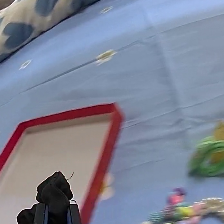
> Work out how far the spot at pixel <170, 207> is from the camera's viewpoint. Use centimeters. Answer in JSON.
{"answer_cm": 19.0}
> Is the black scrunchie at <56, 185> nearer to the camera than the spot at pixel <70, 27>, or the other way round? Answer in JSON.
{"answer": "black scrunchie at <56, 185>"}
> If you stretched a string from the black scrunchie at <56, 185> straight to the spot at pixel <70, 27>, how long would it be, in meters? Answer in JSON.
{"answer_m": 0.695}
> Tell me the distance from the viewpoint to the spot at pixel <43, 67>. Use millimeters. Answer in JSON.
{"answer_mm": 589}
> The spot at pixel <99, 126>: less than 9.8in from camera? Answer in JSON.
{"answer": false}
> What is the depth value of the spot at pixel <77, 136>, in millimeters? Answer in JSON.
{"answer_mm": 335}
